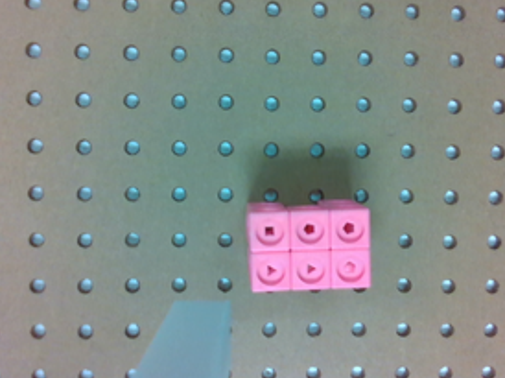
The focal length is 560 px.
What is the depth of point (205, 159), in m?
0.309
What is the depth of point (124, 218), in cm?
31.0
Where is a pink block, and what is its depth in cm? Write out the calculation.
Location: (310, 266)
Endpoints: (310, 251), (310, 288)
Size in the image = 288 − 251 = 37 px
True size ≈ 1.8 cm
Depth = focal length × true size / size in the image = 560 × 1.8 / 37 = 27.2 cm
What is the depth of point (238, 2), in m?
0.305
